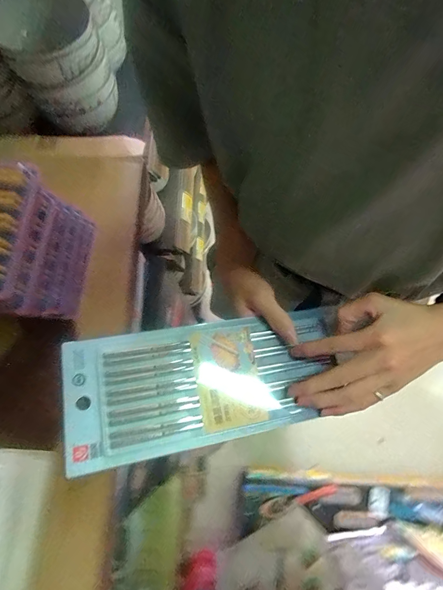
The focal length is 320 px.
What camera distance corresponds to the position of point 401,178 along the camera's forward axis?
0.746ft

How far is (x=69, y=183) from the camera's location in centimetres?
37.6

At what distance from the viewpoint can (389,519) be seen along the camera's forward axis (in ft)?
3.454

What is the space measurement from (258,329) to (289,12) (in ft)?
0.842

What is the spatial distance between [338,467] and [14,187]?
132.3 centimetres

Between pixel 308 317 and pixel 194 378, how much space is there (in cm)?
15.4

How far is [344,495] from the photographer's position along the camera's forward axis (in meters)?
1.110

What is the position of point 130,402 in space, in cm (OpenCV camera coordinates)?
(-8.5, 10.0, 29.3)

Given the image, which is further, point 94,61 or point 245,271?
point 94,61

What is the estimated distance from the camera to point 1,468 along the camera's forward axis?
0.720ft

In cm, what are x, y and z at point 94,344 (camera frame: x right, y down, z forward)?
(-12.2, 4.8, 30.5)

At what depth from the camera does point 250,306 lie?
35.3 cm

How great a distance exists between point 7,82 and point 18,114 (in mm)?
46

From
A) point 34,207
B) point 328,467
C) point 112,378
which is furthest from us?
point 328,467

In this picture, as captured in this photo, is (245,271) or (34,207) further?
(245,271)

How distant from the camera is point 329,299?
0.441 meters

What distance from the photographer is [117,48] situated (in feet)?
1.747

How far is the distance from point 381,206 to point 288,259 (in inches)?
4.96

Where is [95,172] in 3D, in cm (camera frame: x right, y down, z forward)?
(-15.6, -15.1, 39.0)

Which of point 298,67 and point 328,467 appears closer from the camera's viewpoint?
point 298,67

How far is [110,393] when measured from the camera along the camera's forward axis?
29.2cm

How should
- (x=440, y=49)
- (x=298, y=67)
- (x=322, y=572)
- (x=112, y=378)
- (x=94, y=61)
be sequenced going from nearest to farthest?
1. (x=440, y=49)
2. (x=298, y=67)
3. (x=112, y=378)
4. (x=94, y=61)
5. (x=322, y=572)

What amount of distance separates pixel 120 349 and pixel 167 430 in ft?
0.291
